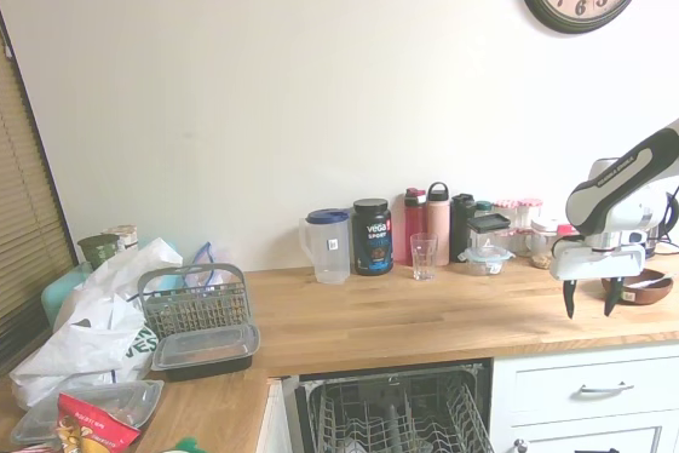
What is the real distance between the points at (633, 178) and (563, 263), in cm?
28.2
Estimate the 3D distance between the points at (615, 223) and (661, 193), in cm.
10.0
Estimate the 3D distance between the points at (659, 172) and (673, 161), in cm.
2.6
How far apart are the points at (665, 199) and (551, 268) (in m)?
0.251
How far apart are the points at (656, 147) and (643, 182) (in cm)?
5.8
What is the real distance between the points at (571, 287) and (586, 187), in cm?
26.5
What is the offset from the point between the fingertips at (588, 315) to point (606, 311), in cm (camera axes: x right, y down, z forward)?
3.9, -0.8, -0.5
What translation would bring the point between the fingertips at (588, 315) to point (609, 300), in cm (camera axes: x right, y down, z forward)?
3.8, -3.3, -1.7
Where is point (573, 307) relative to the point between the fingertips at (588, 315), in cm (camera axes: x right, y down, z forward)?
-4.5, -2.0, -2.3
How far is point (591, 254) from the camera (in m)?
1.024
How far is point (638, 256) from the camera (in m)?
1.030
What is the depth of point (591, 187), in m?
0.858
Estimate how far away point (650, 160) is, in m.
0.741
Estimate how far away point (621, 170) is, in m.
0.792
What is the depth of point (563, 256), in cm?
101.9
